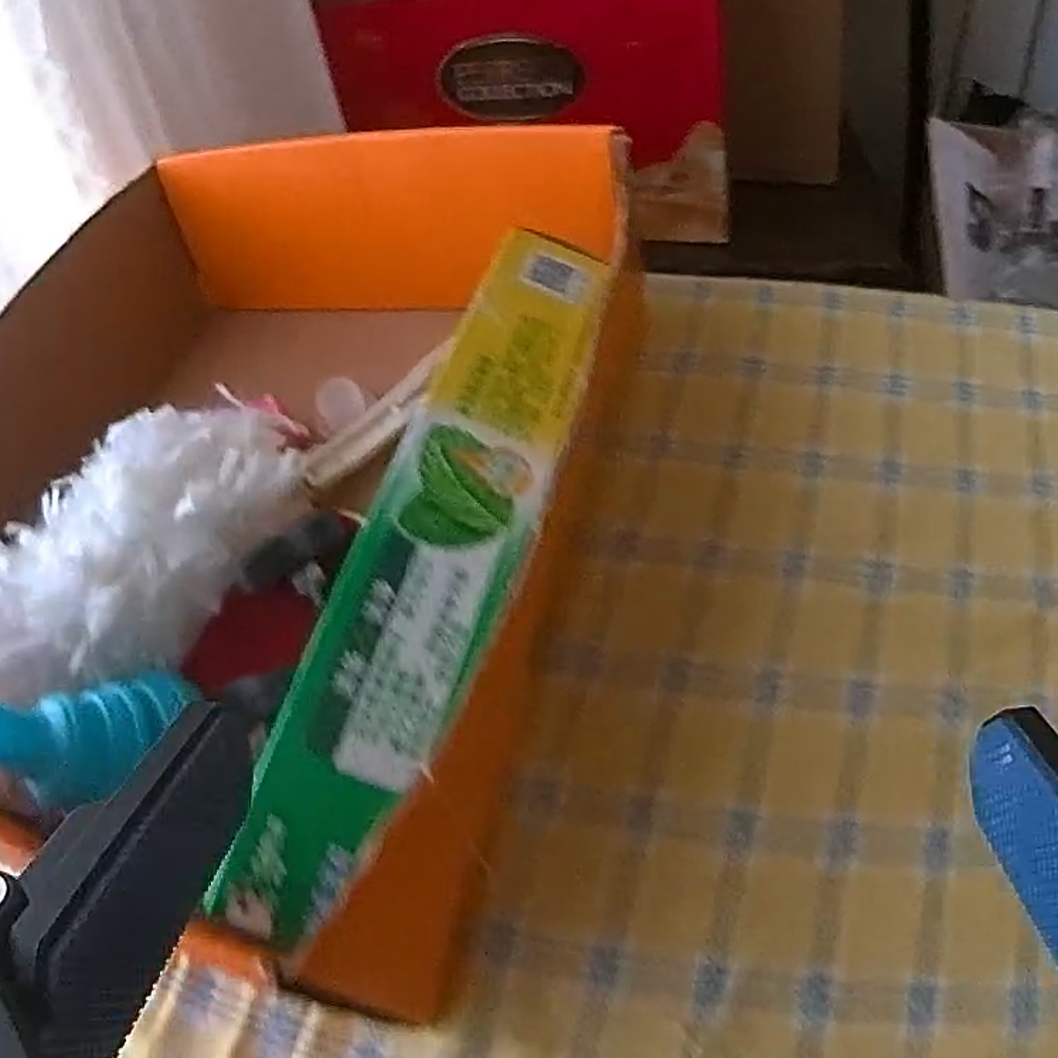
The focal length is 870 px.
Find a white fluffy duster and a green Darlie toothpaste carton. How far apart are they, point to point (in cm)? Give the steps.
White fluffy duster: at (133, 547), depth ~ 24.5 cm
Green Darlie toothpaste carton: at (424, 579), depth ~ 21.9 cm
Gap in the image plane ~ 10.3 cm
Depth gap = 24.5 - 21.9 = 2.6 cm
Straight-line distance = sqrt(gap in the image plane**2 + depth gap**2) = sqrt(10.3**2 + 2.6**2) = 10.6 cm
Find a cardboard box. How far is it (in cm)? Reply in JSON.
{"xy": [275, 266], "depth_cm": 40.0}
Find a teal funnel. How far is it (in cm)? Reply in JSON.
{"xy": [78, 745], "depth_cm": 19.9}
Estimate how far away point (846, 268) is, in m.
0.683
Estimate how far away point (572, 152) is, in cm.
32.1
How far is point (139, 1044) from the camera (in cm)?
19.3
